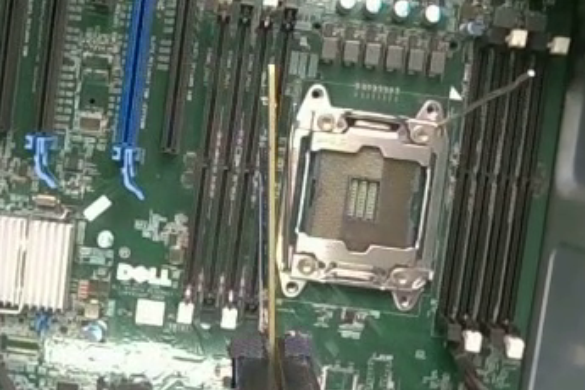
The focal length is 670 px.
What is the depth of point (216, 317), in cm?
31.9
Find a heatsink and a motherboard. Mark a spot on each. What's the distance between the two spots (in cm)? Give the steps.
Heatsink: pixel (24, 261), depth ~ 31.7 cm
Motherboard: pixel (197, 165), depth ~ 32.2 cm
Gap across the image ~ 9.4 cm
Depth gap = 32.2 - 31.7 = 0.5 cm
Total distance = sqrt(gap across the image**2 + depth gap**2) = sqrt(9.4**2 + 0.5**2) = 9.4 cm
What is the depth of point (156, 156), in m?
0.323
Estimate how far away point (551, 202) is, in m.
0.325
